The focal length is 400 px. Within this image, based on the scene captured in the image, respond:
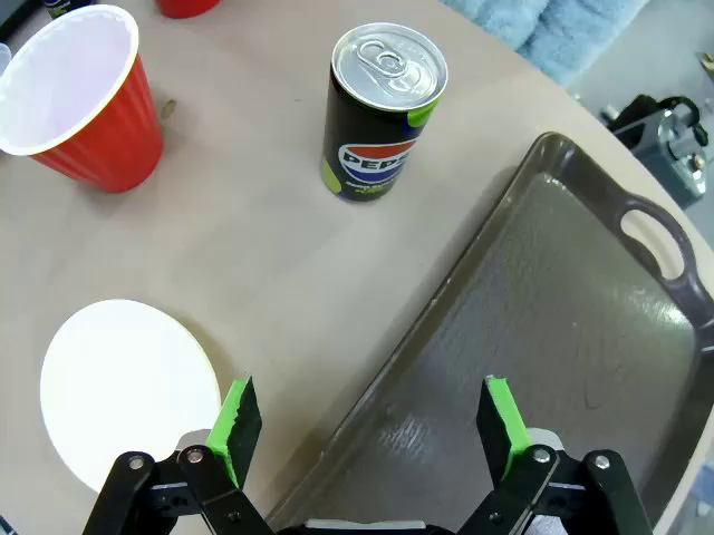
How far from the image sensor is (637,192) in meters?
0.292

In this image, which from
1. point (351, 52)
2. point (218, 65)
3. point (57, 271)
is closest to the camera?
point (351, 52)

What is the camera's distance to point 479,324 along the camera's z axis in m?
0.256

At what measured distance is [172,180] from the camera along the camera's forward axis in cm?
25.0

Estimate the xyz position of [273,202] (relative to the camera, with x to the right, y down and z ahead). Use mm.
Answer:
(-55, -48, 256)

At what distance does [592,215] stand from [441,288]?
0.153 metres

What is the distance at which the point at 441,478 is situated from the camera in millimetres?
236

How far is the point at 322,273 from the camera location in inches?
9.92

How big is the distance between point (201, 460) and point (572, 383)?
0.848 feet

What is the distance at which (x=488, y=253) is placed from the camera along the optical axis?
265 millimetres

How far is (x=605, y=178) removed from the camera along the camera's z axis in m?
0.262

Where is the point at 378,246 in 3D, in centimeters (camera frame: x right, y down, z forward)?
(1.3, -1.9, 25.9)

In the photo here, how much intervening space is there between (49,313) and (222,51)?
23.6cm

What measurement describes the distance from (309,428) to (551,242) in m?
0.212

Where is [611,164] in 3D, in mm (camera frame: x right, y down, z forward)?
(221, -97, 294)

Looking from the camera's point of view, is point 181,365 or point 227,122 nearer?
point 181,365

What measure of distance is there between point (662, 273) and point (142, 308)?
0.382m

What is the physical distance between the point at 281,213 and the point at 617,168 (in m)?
0.284

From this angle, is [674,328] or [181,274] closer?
[181,274]

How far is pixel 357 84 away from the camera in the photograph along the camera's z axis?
0.155 meters

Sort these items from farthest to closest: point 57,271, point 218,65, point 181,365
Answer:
point 218,65 > point 57,271 > point 181,365

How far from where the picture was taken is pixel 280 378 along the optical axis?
9.39 inches

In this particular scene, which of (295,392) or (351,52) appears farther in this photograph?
(295,392)
